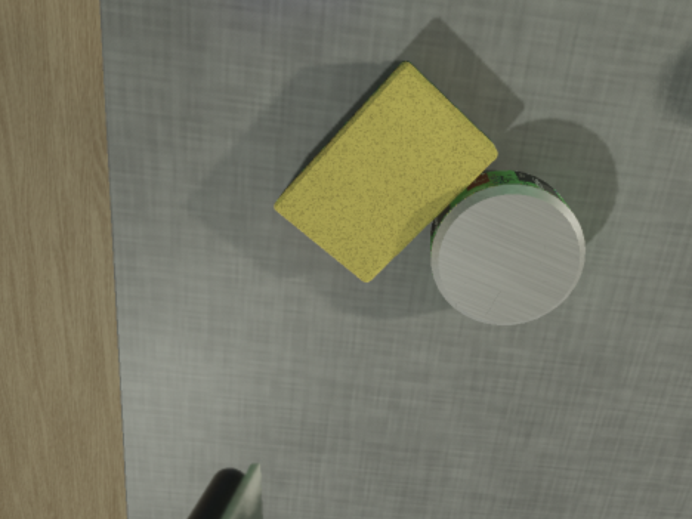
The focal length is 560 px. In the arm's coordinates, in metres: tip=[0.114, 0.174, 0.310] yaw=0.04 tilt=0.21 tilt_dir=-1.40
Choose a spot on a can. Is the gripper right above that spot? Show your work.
Can: at (506, 249)
Going straight down, the gripper lands at: (443, 170)
Gap right in the picture ≈ 0.033 m
Gap up in the picture ≈ -0.041 m
Picture right, in the arm's axes = (cos(yaw), sin(yaw)) = (cos(0.04), sin(0.04)) = (0.999, 0.040)
Picture up, in the arm's axes = (-sin(yaw), cos(yaw)) = (-0.040, 0.999)
Move = gap right * picture right + gap up * picture up = 0.033 * (0.999, 0.040) + (-0.041) * (-0.040, 0.999) = (0.035, -0.040) m
New position = tip + move = (0.114, 0.174) + (0.035, -0.040) = (0.149, 0.134) m
Length of the move = sqrt(0.035^2 + (-0.040)^2) = 0.053 m
Lined up (within 0.02 m)? 0.053 >= 0.02, so no
